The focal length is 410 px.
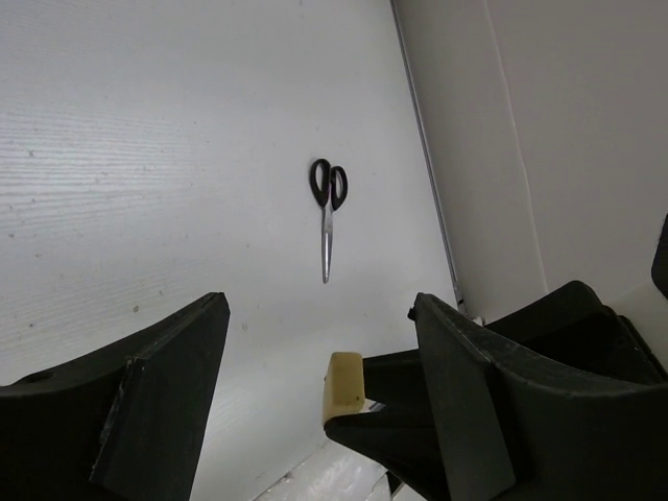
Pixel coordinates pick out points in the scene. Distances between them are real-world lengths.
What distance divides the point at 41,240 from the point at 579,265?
745 mm

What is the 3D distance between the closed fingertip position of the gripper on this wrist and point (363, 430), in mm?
57

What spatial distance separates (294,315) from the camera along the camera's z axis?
0.460 meters

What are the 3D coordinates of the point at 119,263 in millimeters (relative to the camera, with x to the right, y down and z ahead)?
(-174, 6, 325)

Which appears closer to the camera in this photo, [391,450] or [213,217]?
[391,450]

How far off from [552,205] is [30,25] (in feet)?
2.383

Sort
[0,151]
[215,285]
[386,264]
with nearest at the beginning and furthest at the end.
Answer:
[0,151]
[215,285]
[386,264]

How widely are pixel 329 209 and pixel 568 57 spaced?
0.474 meters

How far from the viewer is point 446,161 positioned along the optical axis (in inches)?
31.66

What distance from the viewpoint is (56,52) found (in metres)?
0.312

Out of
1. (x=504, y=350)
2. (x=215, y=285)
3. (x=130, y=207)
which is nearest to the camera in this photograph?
(x=504, y=350)

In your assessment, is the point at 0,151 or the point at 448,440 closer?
the point at 448,440

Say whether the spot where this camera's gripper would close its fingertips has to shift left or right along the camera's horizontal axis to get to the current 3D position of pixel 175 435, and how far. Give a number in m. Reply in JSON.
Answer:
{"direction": "left", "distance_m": 0.035}

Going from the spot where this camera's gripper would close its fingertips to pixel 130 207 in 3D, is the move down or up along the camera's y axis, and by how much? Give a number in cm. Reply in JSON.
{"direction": "up", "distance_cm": 5.7}

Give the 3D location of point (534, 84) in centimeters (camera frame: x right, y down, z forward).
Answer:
(33.4, -29.0, 68.2)

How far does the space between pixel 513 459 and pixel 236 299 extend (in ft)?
1.182

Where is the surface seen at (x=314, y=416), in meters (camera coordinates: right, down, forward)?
(-0.025, 0.181, 0.460)

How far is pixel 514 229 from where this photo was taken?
2.459 feet

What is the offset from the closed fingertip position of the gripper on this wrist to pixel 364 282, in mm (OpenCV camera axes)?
(44, 19, 415)

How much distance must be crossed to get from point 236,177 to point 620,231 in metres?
0.601

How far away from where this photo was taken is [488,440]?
0.079 m

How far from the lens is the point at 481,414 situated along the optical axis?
0.084m

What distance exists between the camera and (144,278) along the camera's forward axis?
0.339m

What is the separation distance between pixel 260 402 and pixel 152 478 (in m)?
0.334

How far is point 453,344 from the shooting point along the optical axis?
0.102 meters

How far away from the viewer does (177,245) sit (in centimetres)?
36.5

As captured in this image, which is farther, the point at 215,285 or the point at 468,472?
the point at 215,285
